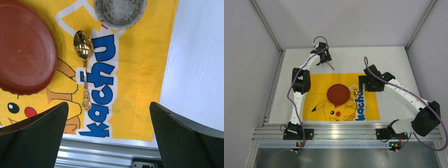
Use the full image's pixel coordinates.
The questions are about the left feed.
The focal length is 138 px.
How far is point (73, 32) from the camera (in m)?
0.239
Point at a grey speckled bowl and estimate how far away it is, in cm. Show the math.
Position in the image: (119, 10)
Endpoints: (96, 15), (142, 15)
Span in pixels = 142 - 96 = 46 px
Actual span: about 6.5 cm
Distance = focal length * actual span / span in pixels = 138 * 6.5 / 46 = 19.5 cm
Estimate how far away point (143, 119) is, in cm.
29.4
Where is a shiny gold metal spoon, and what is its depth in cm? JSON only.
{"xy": [83, 47], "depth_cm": 22.7}
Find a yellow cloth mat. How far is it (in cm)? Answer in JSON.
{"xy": [143, 70], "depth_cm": 25.2}
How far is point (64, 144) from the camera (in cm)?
35.1
